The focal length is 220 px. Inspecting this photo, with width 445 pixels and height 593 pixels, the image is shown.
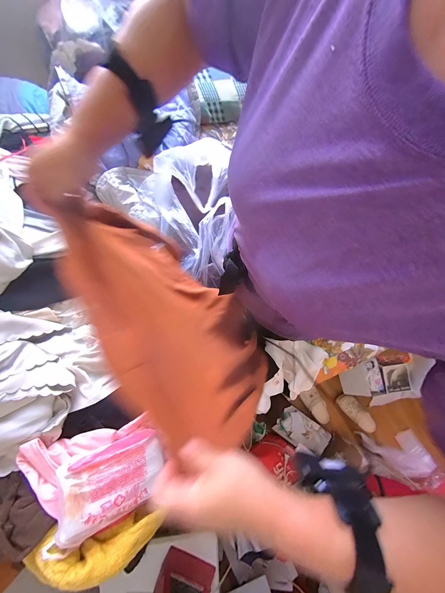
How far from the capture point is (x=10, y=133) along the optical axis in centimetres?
69.8

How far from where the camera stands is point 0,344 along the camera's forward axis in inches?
21.32

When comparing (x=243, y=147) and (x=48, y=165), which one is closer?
(x=243, y=147)

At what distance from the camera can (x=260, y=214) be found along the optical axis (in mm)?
236

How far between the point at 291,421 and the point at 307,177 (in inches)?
51.89

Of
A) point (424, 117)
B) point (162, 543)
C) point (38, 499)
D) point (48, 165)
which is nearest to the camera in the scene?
point (424, 117)

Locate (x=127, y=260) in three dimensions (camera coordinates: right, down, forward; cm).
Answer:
(-16.4, -6.2, 38.1)

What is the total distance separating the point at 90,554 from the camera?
502mm

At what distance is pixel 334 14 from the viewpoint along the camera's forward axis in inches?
5.49

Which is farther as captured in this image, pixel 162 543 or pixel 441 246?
pixel 162 543

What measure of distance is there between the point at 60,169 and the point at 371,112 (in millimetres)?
332

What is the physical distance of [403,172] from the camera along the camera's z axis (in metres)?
0.127

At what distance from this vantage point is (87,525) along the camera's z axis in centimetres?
49.3

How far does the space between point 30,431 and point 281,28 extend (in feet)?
2.701

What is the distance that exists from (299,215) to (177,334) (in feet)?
0.900

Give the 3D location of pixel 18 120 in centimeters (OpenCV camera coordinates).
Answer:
(-65.8, -56.8, 71.0)

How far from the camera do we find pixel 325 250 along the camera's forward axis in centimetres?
18.4

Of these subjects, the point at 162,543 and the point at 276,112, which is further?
the point at 162,543

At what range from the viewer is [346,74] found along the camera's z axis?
139 millimetres

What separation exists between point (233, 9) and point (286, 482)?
1.410 metres

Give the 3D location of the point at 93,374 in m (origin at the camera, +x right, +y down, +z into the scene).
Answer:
(-0.370, 0.223, 0.630)

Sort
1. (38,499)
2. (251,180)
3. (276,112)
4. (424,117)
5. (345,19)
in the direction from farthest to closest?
(38,499) → (251,180) → (276,112) → (345,19) → (424,117)

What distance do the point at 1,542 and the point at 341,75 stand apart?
0.951m
